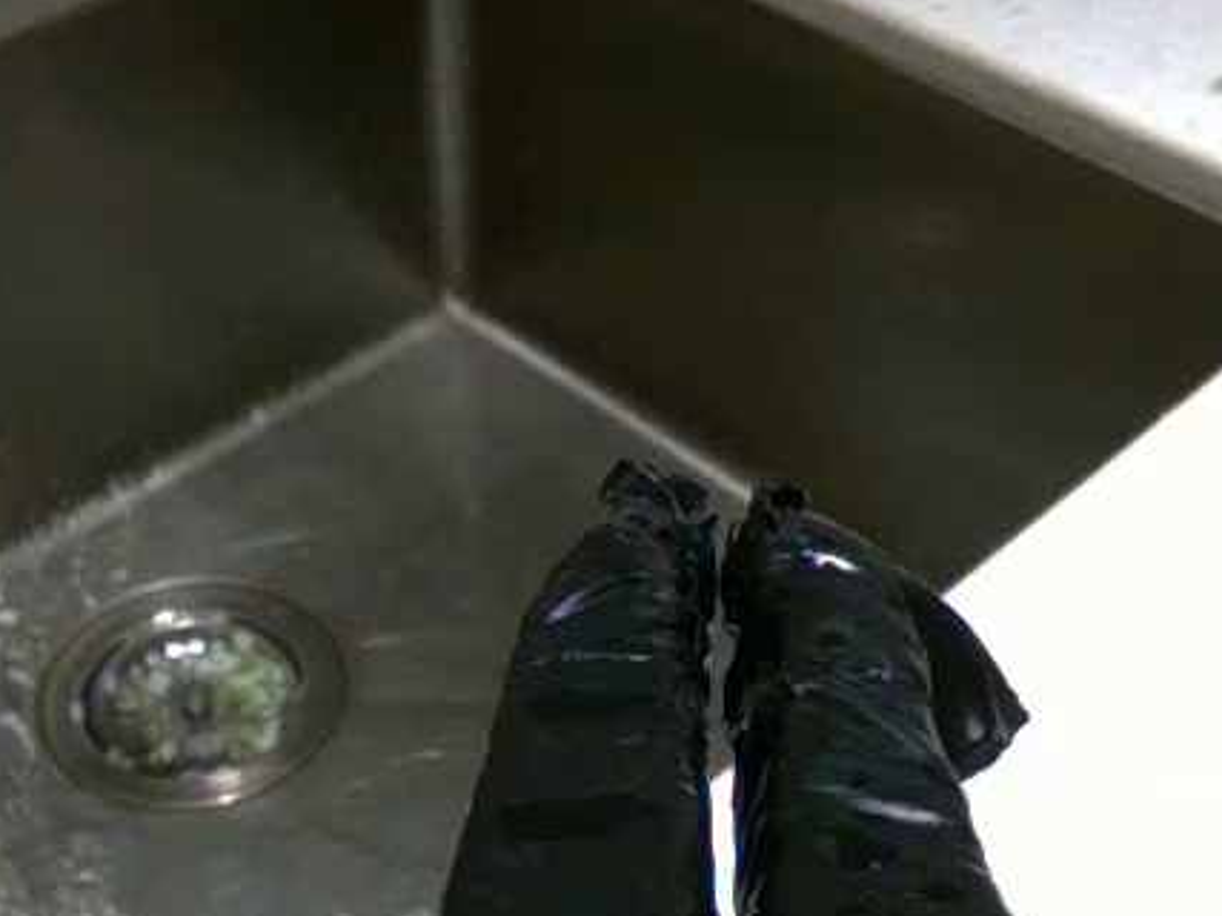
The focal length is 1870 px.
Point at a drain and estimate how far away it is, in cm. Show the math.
Location: (190, 679)
Edge pixels: (44, 694), (344, 694)
Size in pixels = 344 - 44 = 300 px
True size ≈ 11.6 cm
Distance = focal length * true size / size in pixels = 1870 * 11.6 / 300 = 72.3 cm
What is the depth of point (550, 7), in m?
0.742
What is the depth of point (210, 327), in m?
0.784
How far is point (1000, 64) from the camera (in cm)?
61.3
